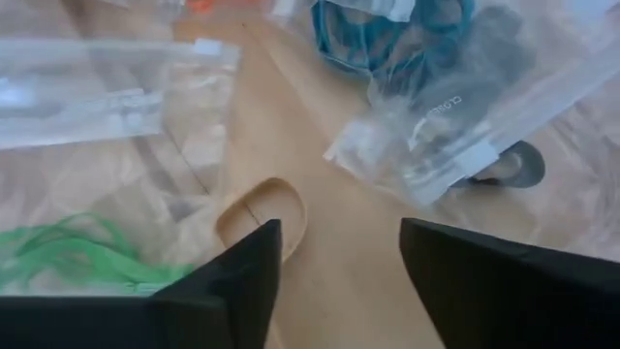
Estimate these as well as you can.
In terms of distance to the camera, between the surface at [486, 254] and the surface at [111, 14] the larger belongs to the surface at [111, 14].
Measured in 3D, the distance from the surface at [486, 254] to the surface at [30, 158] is 0.209 m.
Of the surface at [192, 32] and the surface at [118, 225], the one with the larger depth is the surface at [192, 32].
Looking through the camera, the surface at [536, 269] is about 0.058 m away.
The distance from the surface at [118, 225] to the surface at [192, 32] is 0.116 m.
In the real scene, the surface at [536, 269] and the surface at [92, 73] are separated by 0.217 m, point to point.
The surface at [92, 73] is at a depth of 0.176 m.
